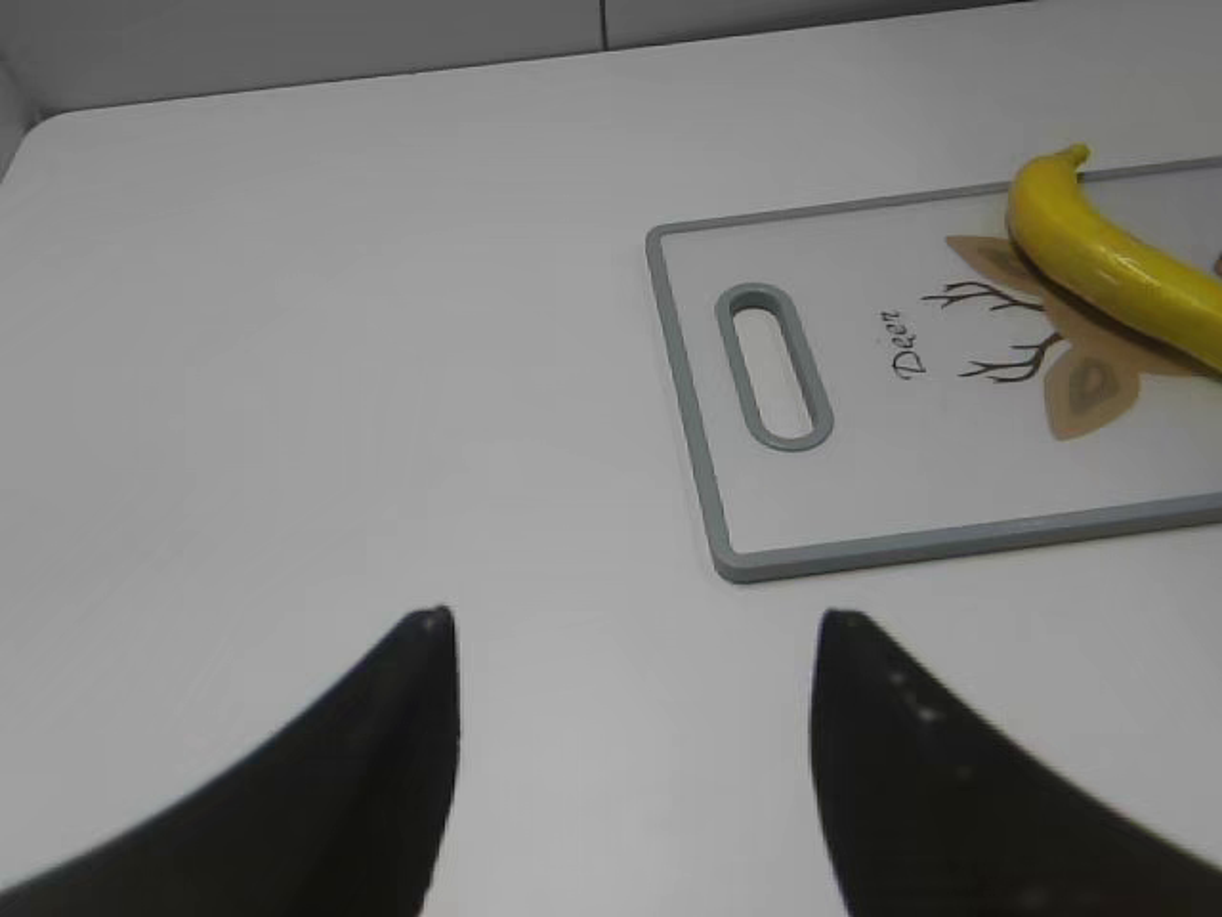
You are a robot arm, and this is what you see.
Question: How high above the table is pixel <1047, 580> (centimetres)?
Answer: Roughly 0.0 centimetres.

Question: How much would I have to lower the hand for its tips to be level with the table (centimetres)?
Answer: Roughly 22.4 centimetres.

